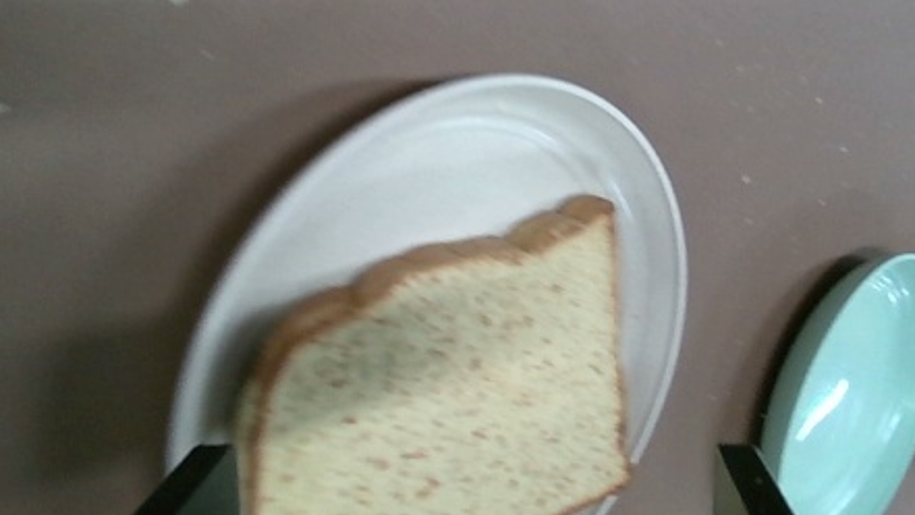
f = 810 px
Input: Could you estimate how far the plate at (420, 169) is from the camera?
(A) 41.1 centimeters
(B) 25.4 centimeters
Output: (B)
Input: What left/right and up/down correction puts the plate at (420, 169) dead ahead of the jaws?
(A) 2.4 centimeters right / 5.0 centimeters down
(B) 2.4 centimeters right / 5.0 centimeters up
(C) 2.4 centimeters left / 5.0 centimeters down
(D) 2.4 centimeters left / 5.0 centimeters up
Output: (D)
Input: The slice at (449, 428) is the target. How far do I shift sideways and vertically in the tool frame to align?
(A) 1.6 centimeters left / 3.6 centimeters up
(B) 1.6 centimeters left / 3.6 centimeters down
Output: (B)
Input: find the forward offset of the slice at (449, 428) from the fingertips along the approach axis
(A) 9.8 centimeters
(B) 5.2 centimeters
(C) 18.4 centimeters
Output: (A)
